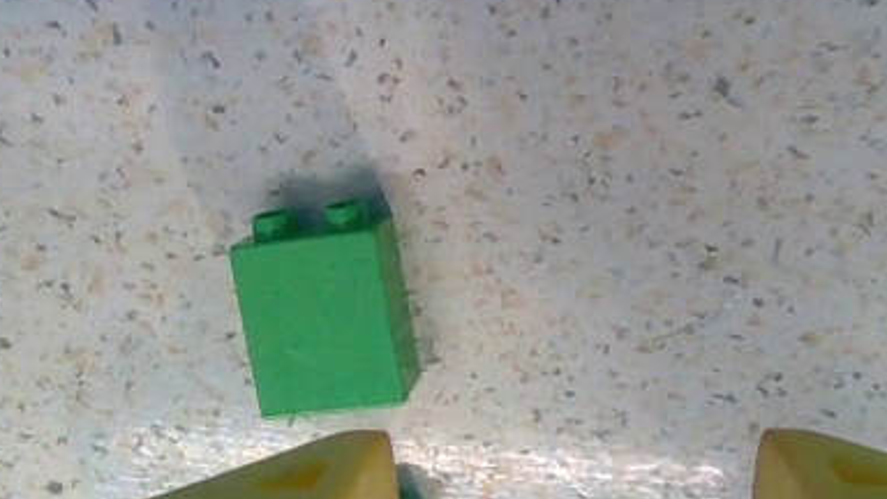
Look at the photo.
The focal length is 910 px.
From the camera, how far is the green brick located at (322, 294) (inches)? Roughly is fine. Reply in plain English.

That's 7 in.

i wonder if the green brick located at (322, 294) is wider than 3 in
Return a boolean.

False

